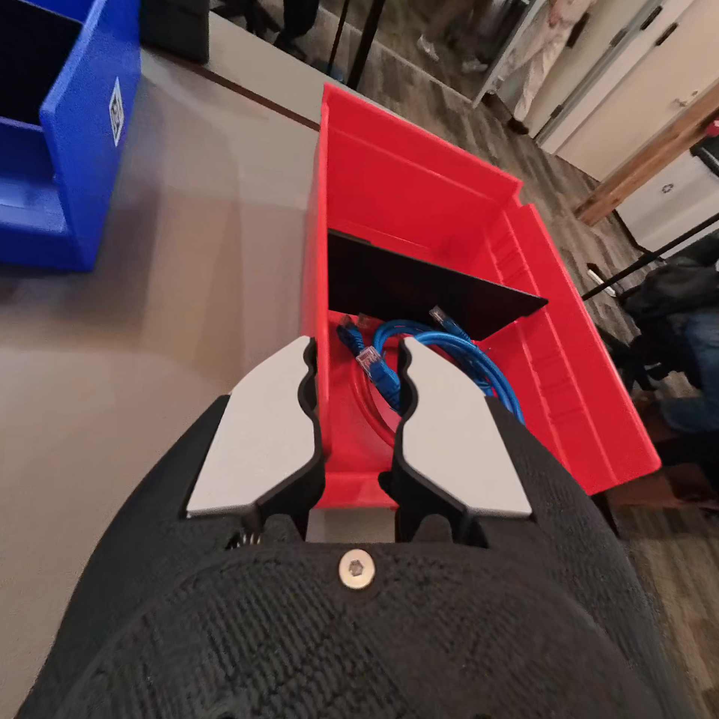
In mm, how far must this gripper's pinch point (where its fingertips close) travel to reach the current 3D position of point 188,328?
134

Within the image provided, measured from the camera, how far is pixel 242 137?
12.72 inches

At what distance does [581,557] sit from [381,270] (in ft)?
0.615

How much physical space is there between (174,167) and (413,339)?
286mm

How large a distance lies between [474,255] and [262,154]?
0.839 feet

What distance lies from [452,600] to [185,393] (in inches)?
7.45

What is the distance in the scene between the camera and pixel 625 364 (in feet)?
5.462

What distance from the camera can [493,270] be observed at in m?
0.310

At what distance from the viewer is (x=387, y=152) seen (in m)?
0.271

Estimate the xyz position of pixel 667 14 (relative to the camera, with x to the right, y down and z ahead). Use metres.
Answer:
(2.684, -3.003, 2.625)

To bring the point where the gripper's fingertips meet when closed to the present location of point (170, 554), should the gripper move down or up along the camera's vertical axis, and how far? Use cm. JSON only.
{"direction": "down", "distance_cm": 4.4}

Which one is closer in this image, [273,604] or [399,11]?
[273,604]

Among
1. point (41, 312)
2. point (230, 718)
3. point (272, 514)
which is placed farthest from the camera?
point (41, 312)

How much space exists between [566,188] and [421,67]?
197.8cm

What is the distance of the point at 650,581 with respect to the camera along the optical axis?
121.1 cm

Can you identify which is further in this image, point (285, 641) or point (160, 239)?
point (160, 239)

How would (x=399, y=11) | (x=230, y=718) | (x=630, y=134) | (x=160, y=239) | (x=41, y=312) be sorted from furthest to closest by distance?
(x=399, y=11), (x=630, y=134), (x=160, y=239), (x=41, y=312), (x=230, y=718)

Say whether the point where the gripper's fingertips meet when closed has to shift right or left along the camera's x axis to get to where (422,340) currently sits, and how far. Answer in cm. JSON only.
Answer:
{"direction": "right", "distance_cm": 4.7}

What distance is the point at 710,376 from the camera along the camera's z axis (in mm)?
1155

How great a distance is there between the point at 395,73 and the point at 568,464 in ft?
11.906

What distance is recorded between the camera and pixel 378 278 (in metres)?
0.220

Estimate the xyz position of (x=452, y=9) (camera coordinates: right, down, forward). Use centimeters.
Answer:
(94.8, -358.4, 308.6)

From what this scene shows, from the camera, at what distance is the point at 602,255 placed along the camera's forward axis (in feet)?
9.030

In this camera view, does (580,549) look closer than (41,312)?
Yes

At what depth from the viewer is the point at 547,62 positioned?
9.660 ft

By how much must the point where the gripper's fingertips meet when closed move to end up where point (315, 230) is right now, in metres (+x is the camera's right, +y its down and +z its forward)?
(-0.025, -0.067, 0.030)

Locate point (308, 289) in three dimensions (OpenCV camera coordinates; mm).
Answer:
(-33, -45, 194)
